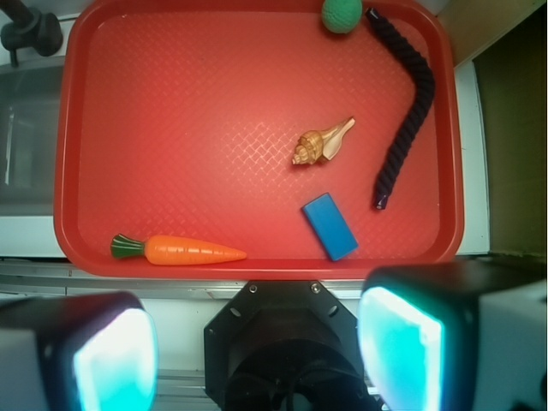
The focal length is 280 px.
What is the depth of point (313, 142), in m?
0.260
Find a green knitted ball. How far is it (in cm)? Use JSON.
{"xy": [342, 14], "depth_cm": 27.0}
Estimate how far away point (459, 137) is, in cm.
28.8
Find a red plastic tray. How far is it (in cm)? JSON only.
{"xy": [172, 103], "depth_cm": 29.1}
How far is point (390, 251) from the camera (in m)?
0.290
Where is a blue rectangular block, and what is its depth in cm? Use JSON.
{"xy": [329, 226], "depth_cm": 27.8}
